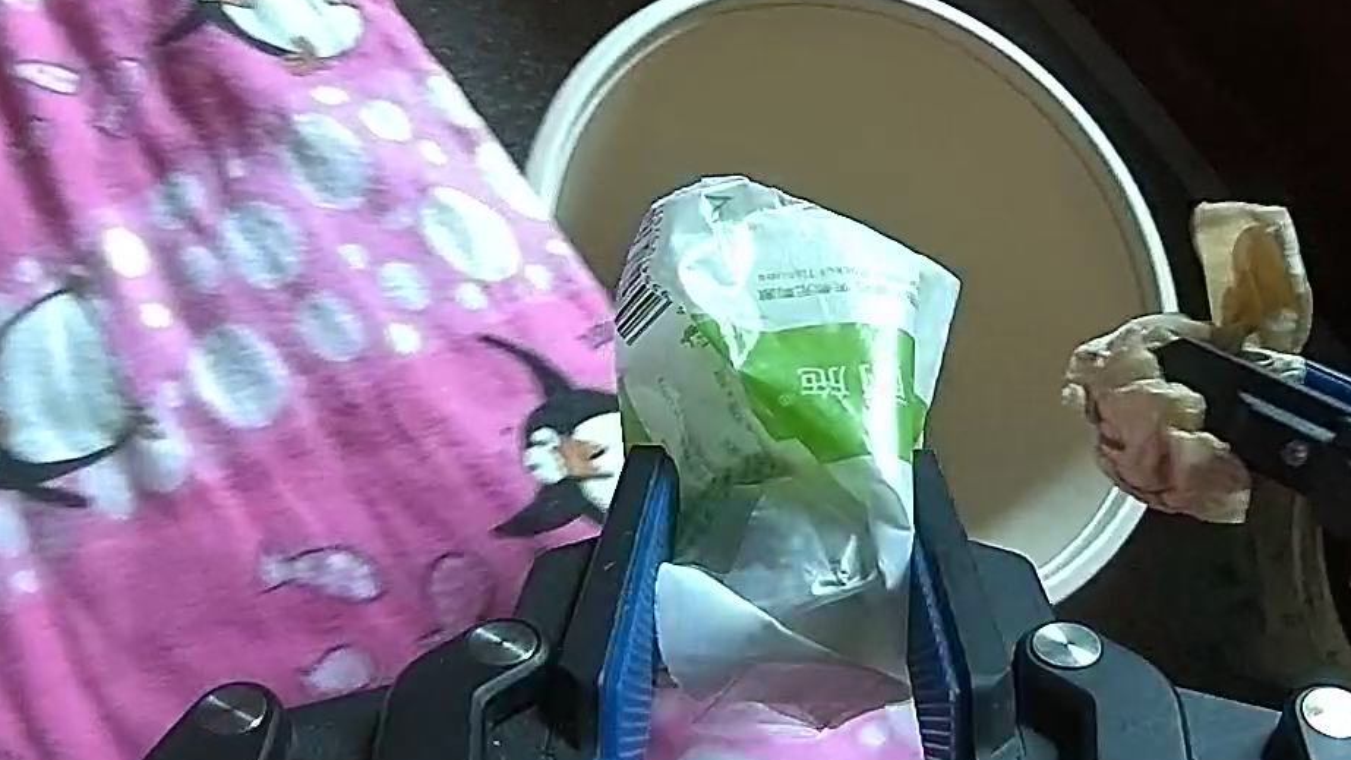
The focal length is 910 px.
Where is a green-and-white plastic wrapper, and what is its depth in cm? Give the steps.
Location: (779, 340)
Edge pixels: (625, 432), (911, 468)
Apparent span = √((911 − 625)² + (468 − 432)²) = 288 px
Real span ≈ 3.8 cm
Depth = focal length × real span ÷ apparent span = 910 × 3.8 ÷ 288 = 12.0 cm
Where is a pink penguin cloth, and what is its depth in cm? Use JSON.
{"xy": [113, 333], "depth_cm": 15.0}
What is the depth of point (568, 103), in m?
0.301
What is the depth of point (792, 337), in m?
0.120
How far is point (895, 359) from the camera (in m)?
0.123
